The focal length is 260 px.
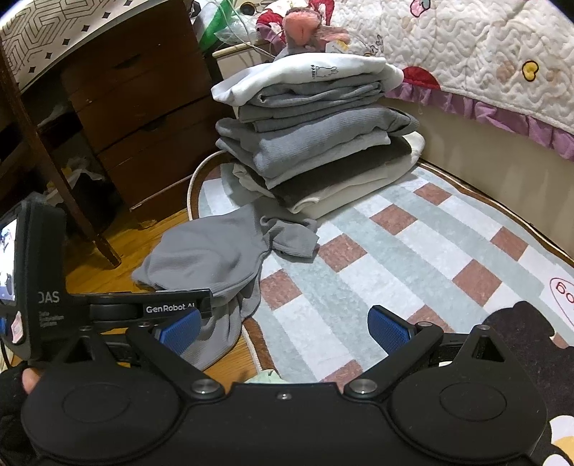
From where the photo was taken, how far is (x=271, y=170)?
409mm

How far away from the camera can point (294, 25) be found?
0.494 m

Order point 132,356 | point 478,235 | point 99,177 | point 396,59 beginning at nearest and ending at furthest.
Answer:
point 132,356 → point 478,235 → point 396,59 → point 99,177

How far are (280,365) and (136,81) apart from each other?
0.657 metres

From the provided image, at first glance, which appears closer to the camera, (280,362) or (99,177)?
(280,362)

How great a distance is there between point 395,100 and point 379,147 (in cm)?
20.8

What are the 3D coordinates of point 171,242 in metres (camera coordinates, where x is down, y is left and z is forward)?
(-0.007, 0.219, 0.485)

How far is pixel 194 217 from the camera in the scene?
0.636m

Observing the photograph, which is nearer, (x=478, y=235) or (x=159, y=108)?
(x=478, y=235)

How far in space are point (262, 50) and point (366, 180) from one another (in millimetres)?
595

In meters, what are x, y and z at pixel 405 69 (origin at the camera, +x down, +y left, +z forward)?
(-0.419, -0.285, 0.484)

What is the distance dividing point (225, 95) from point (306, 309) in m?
0.368

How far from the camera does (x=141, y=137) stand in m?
0.555

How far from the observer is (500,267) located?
343 mm

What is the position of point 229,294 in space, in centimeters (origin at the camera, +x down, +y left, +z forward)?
(7.2, 8.1, 38.3)

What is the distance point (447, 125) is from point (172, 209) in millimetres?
747

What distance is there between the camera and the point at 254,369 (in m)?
0.348

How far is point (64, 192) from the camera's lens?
0.437 meters

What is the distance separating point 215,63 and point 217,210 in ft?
1.787

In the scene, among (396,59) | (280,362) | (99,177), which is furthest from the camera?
(99,177)

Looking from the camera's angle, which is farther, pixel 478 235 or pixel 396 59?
pixel 396 59

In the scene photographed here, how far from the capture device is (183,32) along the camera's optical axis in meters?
0.443

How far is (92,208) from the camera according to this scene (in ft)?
2.343
